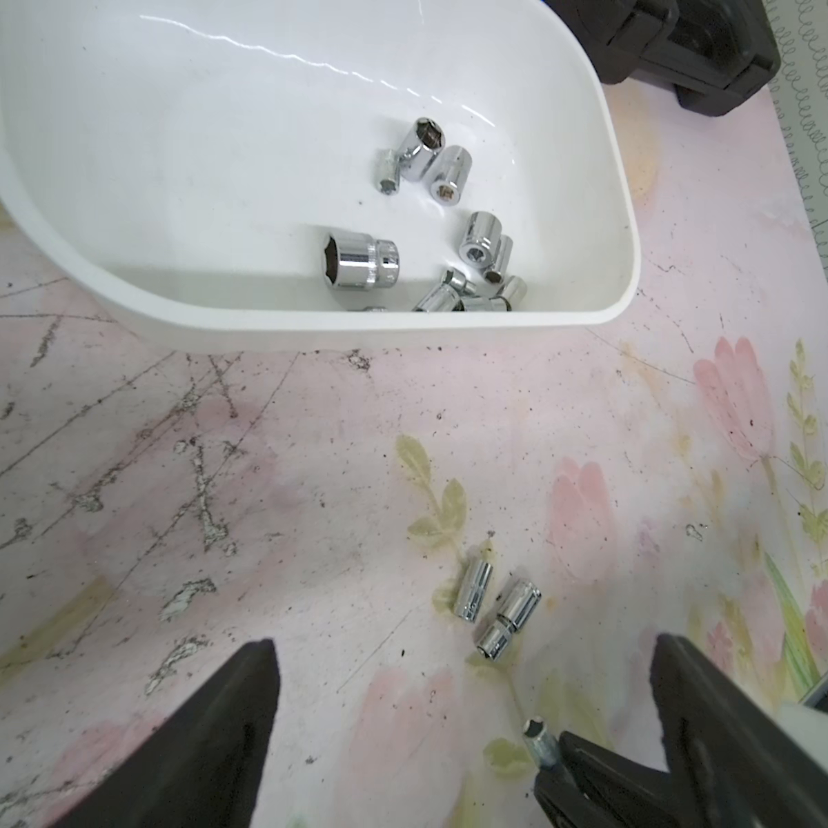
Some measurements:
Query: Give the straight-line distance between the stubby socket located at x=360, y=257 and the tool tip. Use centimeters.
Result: 16.6
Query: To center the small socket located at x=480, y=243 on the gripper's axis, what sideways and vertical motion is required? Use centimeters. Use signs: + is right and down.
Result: 0.8, -4.7
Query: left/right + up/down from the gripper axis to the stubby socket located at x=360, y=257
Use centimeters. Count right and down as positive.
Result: -4.7, -4.9
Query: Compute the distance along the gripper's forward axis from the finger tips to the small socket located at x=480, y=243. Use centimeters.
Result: 19.6
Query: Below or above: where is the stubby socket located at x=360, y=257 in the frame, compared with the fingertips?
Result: Above.
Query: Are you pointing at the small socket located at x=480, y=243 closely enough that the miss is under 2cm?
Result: No.
